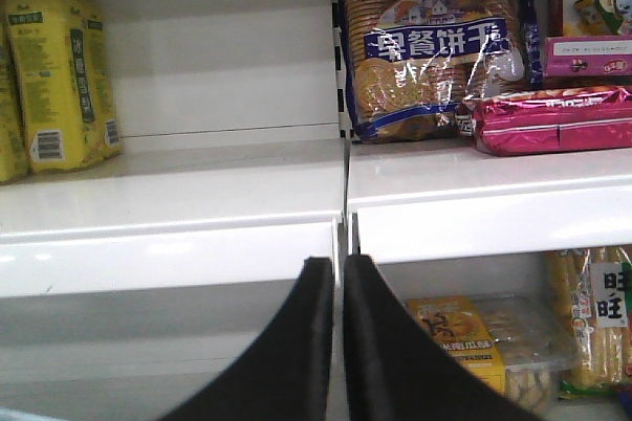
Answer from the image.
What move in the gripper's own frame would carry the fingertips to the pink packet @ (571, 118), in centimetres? 16.0 cm right / 2.6 cm down / 23.6 cm forward
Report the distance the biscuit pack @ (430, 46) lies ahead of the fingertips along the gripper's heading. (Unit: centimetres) 41.6 cm
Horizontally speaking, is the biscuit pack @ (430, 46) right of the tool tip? yes
